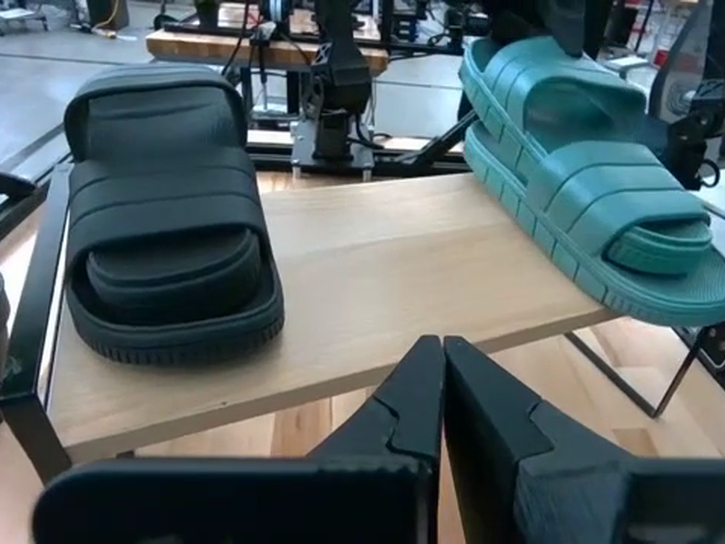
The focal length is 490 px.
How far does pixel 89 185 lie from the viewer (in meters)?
0.25

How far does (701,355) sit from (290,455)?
41.0 cm

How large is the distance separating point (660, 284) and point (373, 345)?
16.8 cm

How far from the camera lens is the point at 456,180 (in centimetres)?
41.5

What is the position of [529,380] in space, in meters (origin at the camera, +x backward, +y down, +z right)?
(-0.433, 0.099, 0.152)

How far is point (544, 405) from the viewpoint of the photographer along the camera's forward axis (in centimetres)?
7.0

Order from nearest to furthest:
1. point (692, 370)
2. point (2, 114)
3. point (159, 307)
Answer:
point (159, 307) → point (692, 370) → point (2, 114)

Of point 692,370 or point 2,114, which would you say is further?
point 2,114

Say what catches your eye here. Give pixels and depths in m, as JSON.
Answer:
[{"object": "thin black end bar", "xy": [697, 346], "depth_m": 0.413}, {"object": "green slide", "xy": [594, 173], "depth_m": 0.289}]

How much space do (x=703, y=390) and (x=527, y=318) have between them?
29.9cm

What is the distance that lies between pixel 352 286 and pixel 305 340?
0.166 feet

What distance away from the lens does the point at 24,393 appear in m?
0.17

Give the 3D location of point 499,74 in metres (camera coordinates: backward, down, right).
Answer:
(-0.352, -0.145, 0.101)

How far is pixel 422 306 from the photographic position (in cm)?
26.2

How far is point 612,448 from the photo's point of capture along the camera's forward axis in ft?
0.19

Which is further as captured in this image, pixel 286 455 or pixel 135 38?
pixel 135 38

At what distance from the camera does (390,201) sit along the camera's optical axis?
0.37 metres

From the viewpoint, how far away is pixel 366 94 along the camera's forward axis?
73.3 cm
